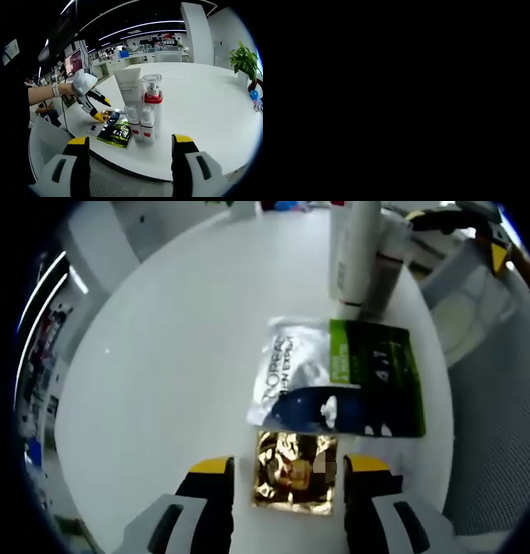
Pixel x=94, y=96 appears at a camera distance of thirty-four centimetres.
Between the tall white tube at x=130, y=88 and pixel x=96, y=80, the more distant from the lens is pixel x=96, y=80.
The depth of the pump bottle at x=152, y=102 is sixteen centimetres.
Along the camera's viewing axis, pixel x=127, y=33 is four hundred fifty centimetres out.
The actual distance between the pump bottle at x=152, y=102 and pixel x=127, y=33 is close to six hundred eight centimetres.
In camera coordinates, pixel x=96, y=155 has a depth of twenty-one centimetres.
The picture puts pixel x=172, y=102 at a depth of thirty-three centimetres.
